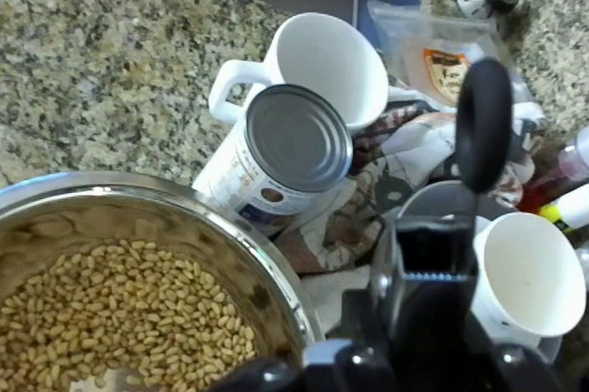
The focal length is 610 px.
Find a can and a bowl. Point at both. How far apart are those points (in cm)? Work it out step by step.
Can: at (278, 163), depth ≈ 36.8 cm
Bowl: at (71, 210), depth ≈ 36.1 cm
Offset in the image plane ≈ 12.6 cm
Depth offset = 36.8 - 36.1 = 0.7 cm
Distance = √(offset in the image plane² + depth offset²) = √(12.6² + 0.7²) = 12.6 cm
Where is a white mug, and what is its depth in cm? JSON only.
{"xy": [322, 59], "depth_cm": 45.1}
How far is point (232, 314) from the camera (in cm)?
40.9
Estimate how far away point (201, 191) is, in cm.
43.1
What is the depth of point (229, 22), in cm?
52.7
